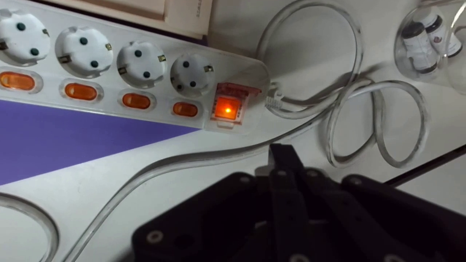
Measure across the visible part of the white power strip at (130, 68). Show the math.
Real size: about 7.3 cm
Edges: (123, 116), (136, 29)
Size in pixels = sqrt((136 - 123)^2 + (116 - 29)^2) = 88 px
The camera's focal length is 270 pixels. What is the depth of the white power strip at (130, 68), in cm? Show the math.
Depth = focal length * real size / size in pixels = 270 * 7.3 / 88 = 22.4 cm
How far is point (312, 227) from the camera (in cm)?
8.9
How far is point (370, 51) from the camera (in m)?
0.336
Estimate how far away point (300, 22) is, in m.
0.294
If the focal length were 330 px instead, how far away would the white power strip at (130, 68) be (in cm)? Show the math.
Depth = focal length * real size / size in pixels = 330 * 7.3 / 88 = 27.4 cm
